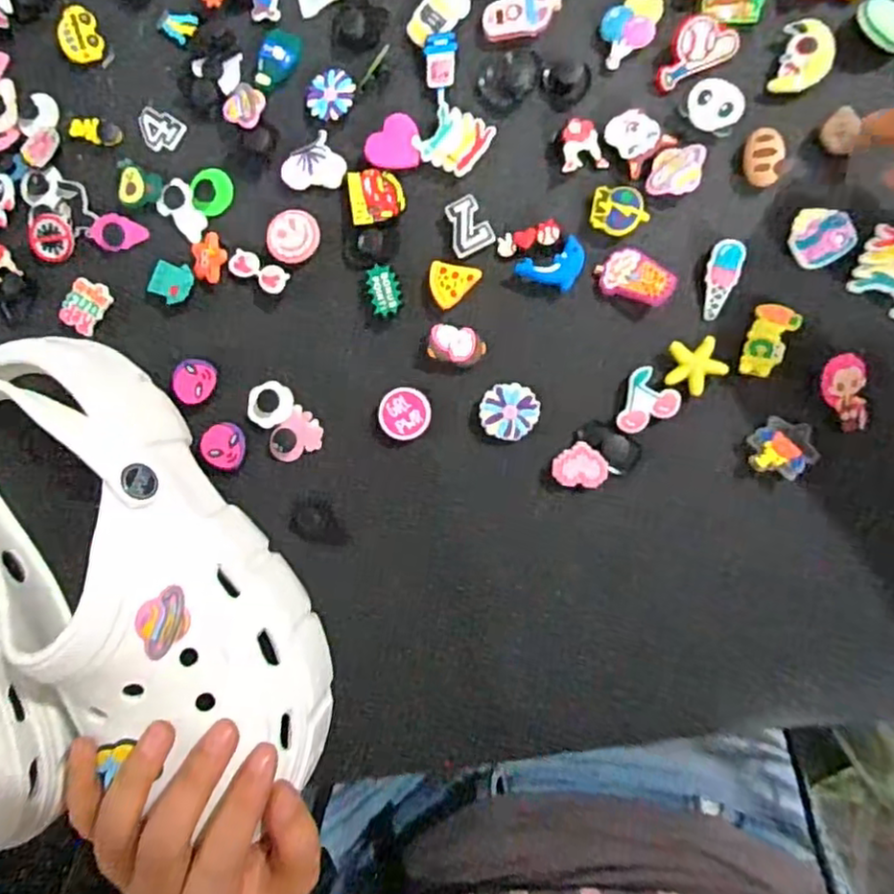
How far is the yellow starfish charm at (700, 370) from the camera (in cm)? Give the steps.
Endpoints: (666, 374), (728, 373)
Real span ≈ 2.8 cm
Span in the image = √((728 − 666)² + (374 − 373)²) = 62 px
Focal length ≈ 670 px
Distance from the camera = focal length × real span ÷ span in the image = 670 × 2.8 ÷ 62 = 30.3 cm
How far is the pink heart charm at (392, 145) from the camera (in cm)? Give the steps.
Endpoints: (363, 151), (420, 151)
Real span ≈ 2.8 cm
Span in the image = 420 − 363 = 57 px
Distance from the camera = focal length × real span ÷ span in the image = 670 × 2.8 ÷ 57 = 32.9 cm
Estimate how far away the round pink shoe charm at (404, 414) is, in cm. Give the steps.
Endpoints: (404, 386), (404, 442)
Real span ≈ 2.7 cm
Span in the image = 442 − 386 = 56 px
Distance from the camera = focal length × real span ÷ span in the image = 670 × 2.7 ÷ 56 = 32.3 cm
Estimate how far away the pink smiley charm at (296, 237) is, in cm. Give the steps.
Endpoints: (293, 208), (292, 265)
Real span ≈ 2.9 cm
Span in the image = √((293 − 292)² + (265 − 208)²) = 57 px
Distance from the camera = focal length × real span ÷ span in the image = 670 × 2.9 ÷ 57 = 34.1 cm
